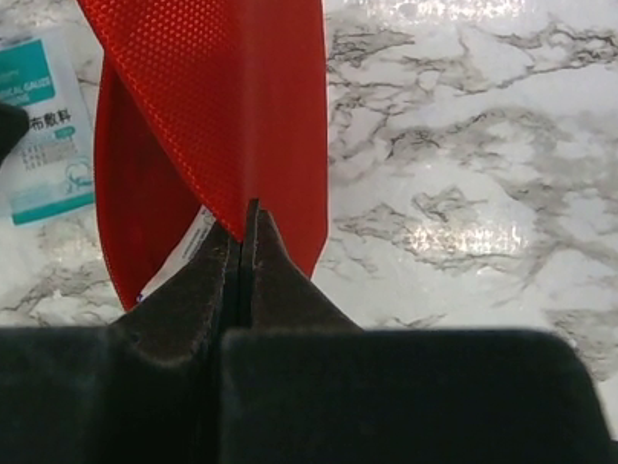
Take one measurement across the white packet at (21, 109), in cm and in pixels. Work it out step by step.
Actual span ≈ 9.8 cm
Edge pixels: (4, 38), (48, 217)
Apparent span = sqrt((48 - 4)^2 + (217 - 38)^2) = 184 px
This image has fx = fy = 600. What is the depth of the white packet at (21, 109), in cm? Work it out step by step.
Depth = focal length * actual span / apparent span = 600 * 9.8 / 184 = 32.0 cm
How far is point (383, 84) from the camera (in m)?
0.301
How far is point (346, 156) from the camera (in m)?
0.306
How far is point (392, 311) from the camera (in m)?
0.313
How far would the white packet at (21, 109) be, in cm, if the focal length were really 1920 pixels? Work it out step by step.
Depth = focal length * actual span / apparent span = 1920 * 9.8 / 184 = 102.3 cm
